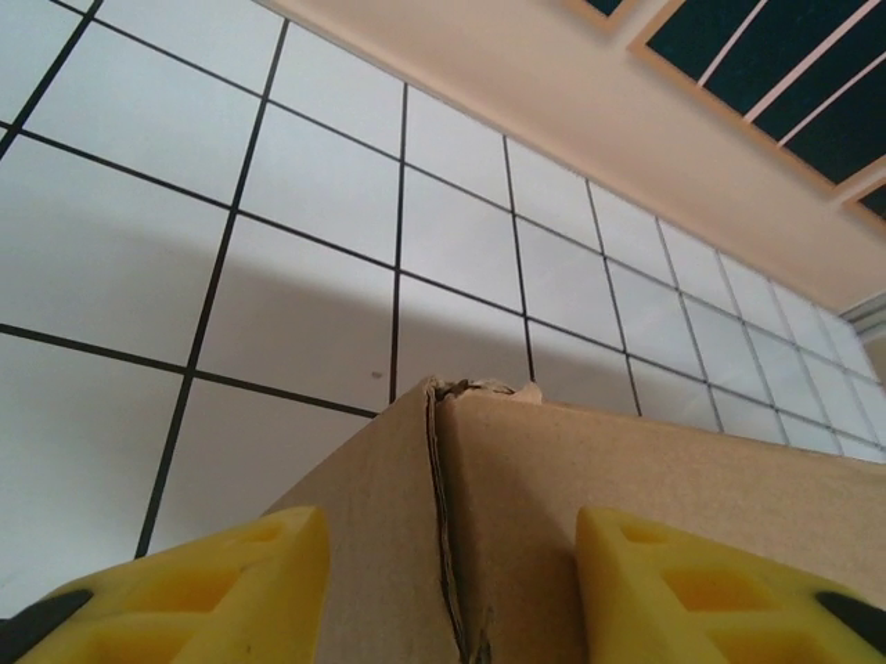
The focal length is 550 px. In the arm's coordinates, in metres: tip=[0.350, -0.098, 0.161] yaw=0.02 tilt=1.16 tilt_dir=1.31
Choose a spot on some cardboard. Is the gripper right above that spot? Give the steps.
Cardboard: at (453, 498)
Going straight down, the gripper lands at: (448, 534)
Error right in the image ≈ -0.001 m
Error up in the image ≈ 0.006 m
Image right, in the arm's axes = (cos(yaw), sin(yaw)) = (cos(0.02), sin(0.02)) = (1.000, 0.020)
Image up, in the arm's axes = (-sin(yaw), cos(yaw)) = (-0.020, 1.000)
Move = error right × image right + error up × image up = -0.001 × (1.000, 0.020) + 0.006 × (-0.020, 1.000) = (-0.001, 0.006) m
Target = tip + move = (0.350, -0.098) + (-0.001, 0.006) = (0.349, -0.092) m
Distance to move = √((-0.001)² + 0.006²) = 0.006 m
Lined up (within 0.02 m)? 0.006 < 0.02, so yes
